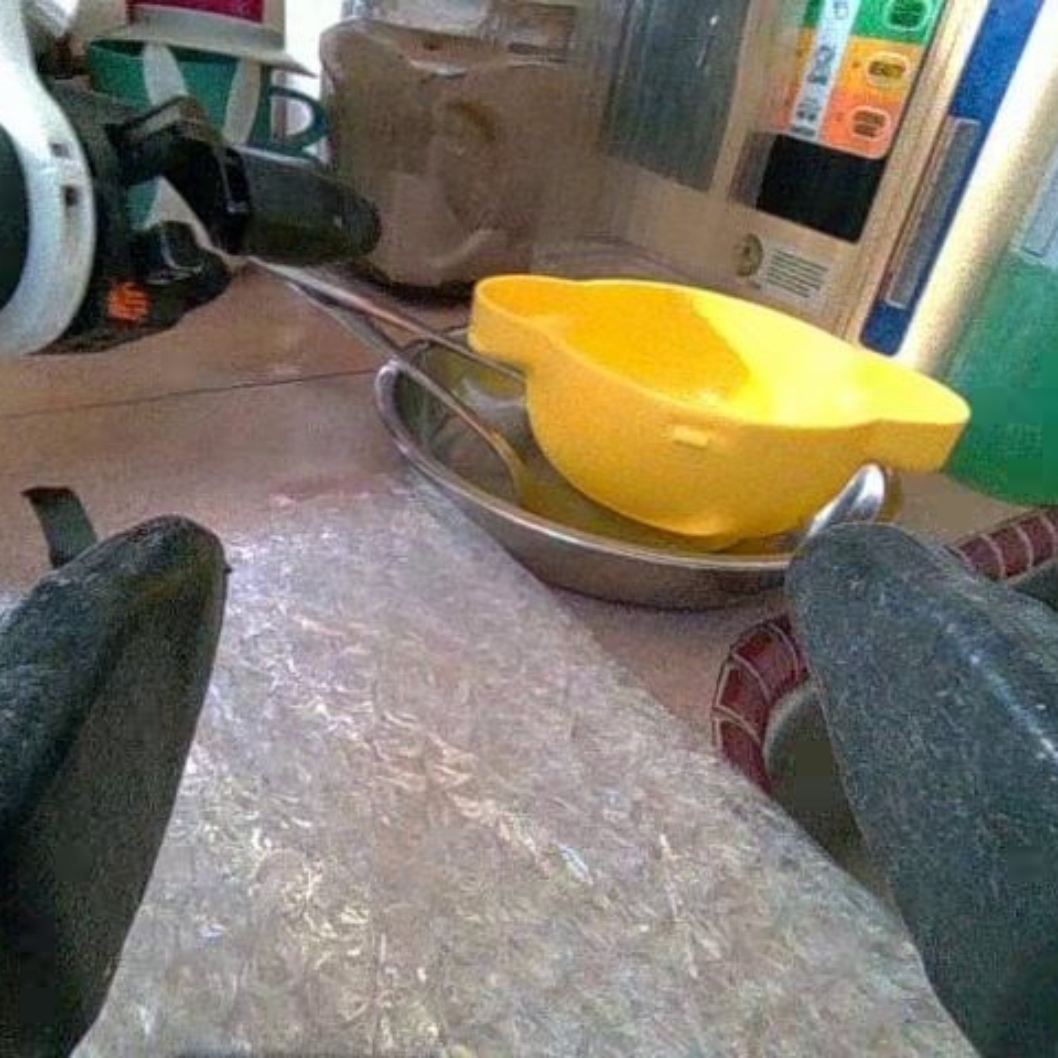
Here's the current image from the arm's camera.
If this photo were flipped vertically, which side would the yellow bowl located at (x=704, y=413) be on, left or right?
right
Going by the picture, should the yellow bowl located at (x=704, y=413) be shifted right or left to make it more off-centre?
right
